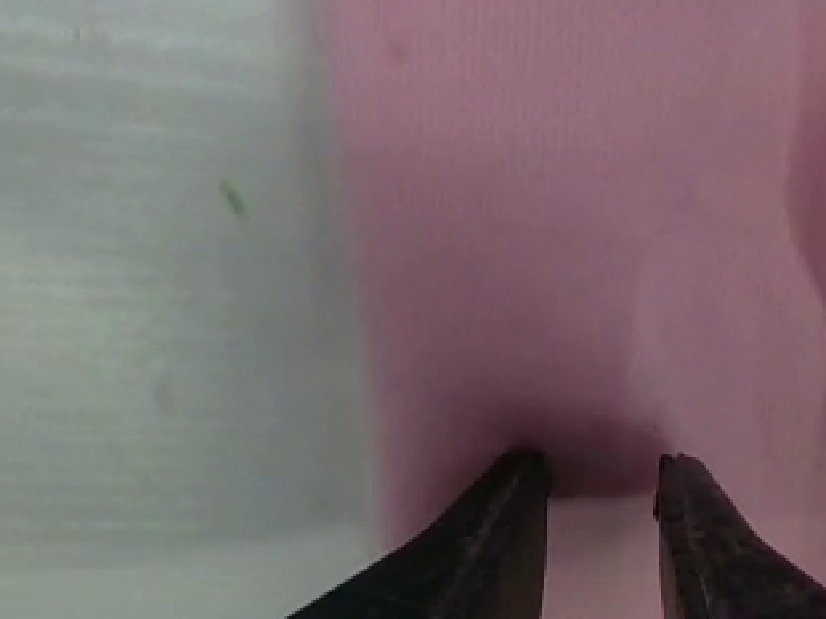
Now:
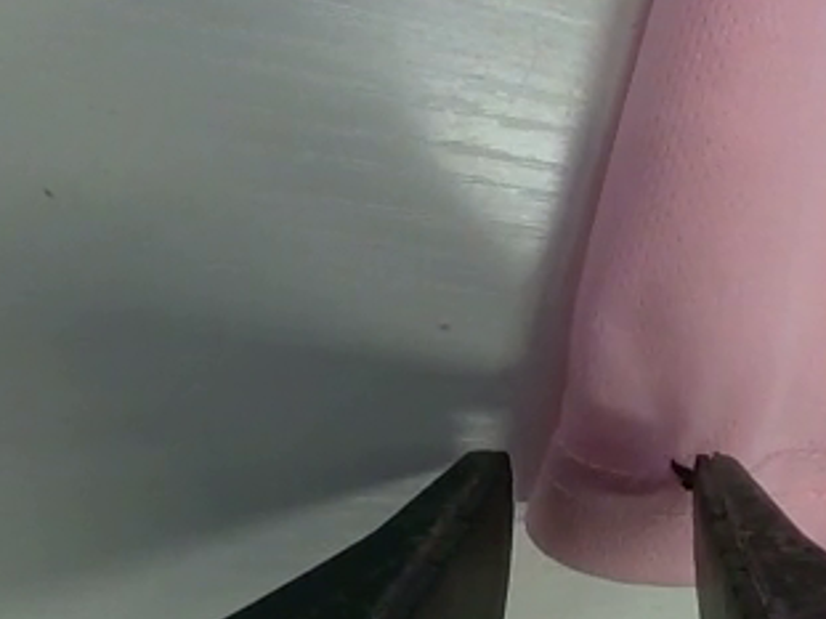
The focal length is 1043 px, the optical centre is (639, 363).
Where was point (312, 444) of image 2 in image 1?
out of view
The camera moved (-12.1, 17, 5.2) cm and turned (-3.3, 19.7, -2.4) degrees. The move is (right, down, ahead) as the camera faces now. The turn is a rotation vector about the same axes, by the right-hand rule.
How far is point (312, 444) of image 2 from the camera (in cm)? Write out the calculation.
Match in image 1: out of view, so can't triangulate
Depth by eye ≈ 13.9 cm
